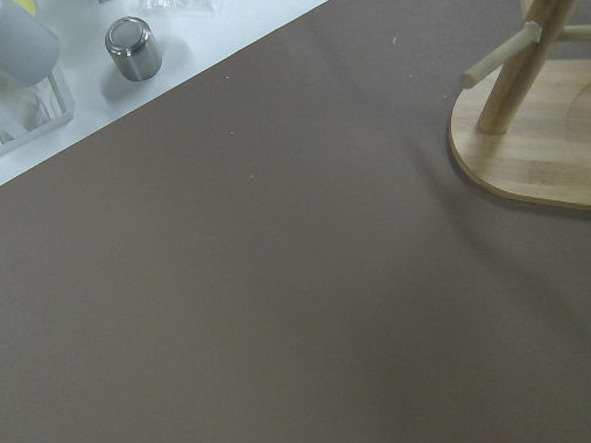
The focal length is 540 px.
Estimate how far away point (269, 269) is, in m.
0.468
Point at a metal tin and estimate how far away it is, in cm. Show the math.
Pixel: (131, 40)
Edges: (113, 59), (154, 38)
Size in the image = √((154 - 113)² + (59 - 38)²) = 46 px
Physical size ≈ 5.3 cm
Depth = focal length · physical size / size in the image = 540 · 5.3 / 46 = 62.2 cm
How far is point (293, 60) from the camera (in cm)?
52.6
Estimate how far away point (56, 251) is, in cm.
51.0
